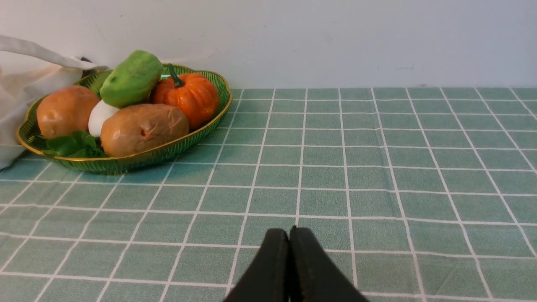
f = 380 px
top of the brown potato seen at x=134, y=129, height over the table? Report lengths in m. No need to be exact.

0.06 m

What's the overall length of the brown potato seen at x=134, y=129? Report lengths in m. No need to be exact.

0.09 m

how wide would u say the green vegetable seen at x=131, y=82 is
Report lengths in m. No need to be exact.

0.05 m

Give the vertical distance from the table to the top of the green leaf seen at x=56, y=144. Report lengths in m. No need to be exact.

0.03 m

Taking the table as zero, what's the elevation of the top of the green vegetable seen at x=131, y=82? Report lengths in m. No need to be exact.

0.09 m

